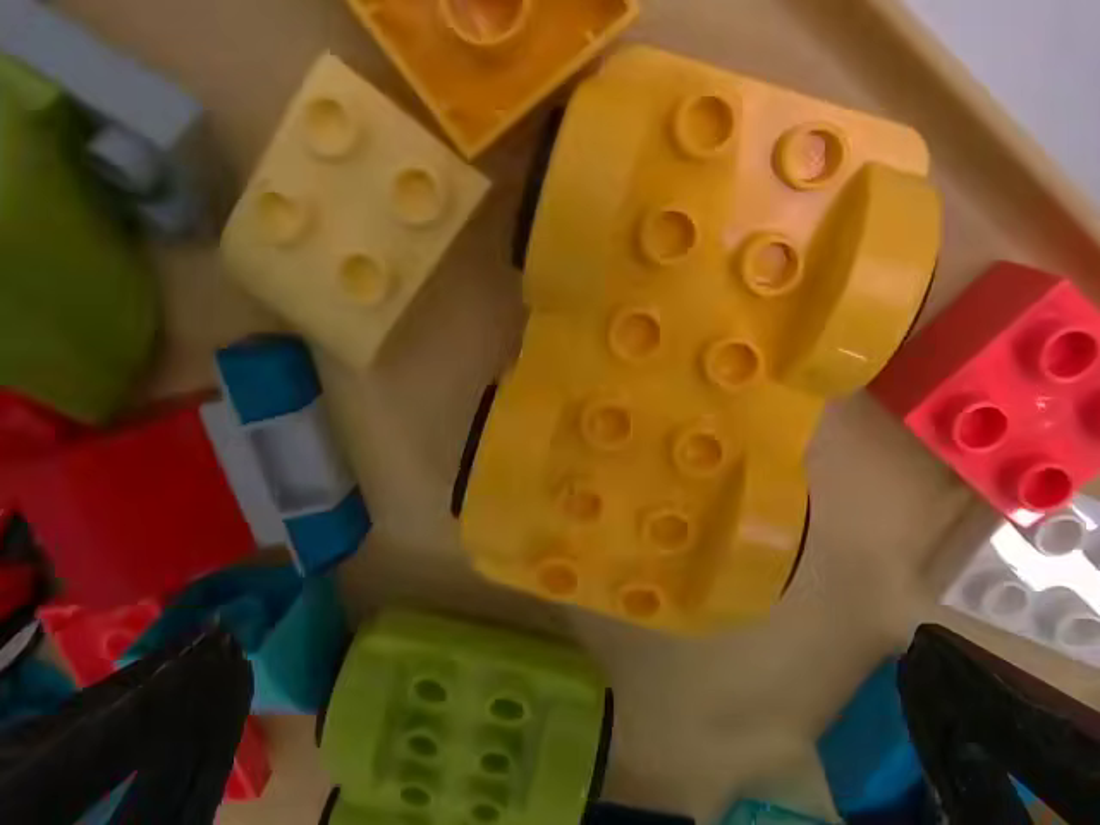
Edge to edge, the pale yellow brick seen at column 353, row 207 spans 0.03 m.
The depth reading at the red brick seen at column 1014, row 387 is 0.11 m.
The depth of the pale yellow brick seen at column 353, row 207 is 0.11 m.
